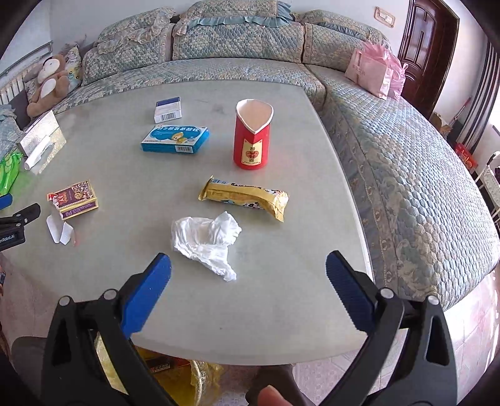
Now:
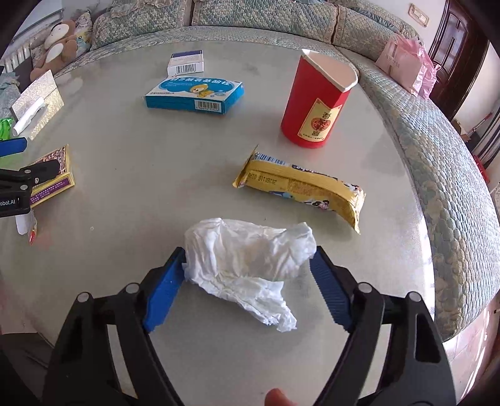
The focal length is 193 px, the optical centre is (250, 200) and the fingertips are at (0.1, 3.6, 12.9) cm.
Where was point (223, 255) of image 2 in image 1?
[190, 233]
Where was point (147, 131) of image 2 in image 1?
[145, 169]
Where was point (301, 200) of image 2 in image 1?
[240, 204]
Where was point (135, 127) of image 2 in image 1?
[136, 166]
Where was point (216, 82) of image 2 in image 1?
[189, 130]
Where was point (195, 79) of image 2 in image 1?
[174, 128]
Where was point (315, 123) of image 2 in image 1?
[248, 154]
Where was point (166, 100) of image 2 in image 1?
[156, 146]
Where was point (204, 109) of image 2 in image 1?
[182, 151]
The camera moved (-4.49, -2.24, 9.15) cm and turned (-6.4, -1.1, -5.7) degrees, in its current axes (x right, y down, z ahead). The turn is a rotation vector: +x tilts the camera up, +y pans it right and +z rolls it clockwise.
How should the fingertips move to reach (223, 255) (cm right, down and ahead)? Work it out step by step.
Same point in image 1: (190, 233)
Lens distortion: small
Without the rotation = (190, 233) rotated by (6.4, 1.1, 5.7) degrees = (193, 205)
Parallax in y = 205 - 255 = -50 px
Pixels from centre = 205 - 200 = 5 px
Depth = (focal length * move down - pixels from centre * move ahead) / parallax = (193 * (-2.24) - 5 * 9.15) / (-50) = (-432.32 - 45.75) / (-50) = -478.07 / (-50) = 9.6 cm
Right of the camera: about -1.4 cm
Down from the camera: about 2.9 cm
Offset = (right, down, depth) - fingertips = (-1.4, 2.9, 9.6) - (0.1, 3.6, 12.9) = (-1.5, -0.7, -3.3) cm
Would closing now pinch that exact spot? maybe
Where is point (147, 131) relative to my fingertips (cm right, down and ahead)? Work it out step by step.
Same point in image 1: (145, 169)
Lens distortion: too large to triangulate
Estimated depth: about 17.8 cm
Right of the camera: about -11.1 cm
Down from the camera: about -7.4 cm
Offset = (right, down, depth) - fingertips = (-11.1, -7.4, 17.8) - (0.1, 3.6, 12.9) = (-11.2, -11.0, 4.9) cm
Would closing now pinch that exact spot? no
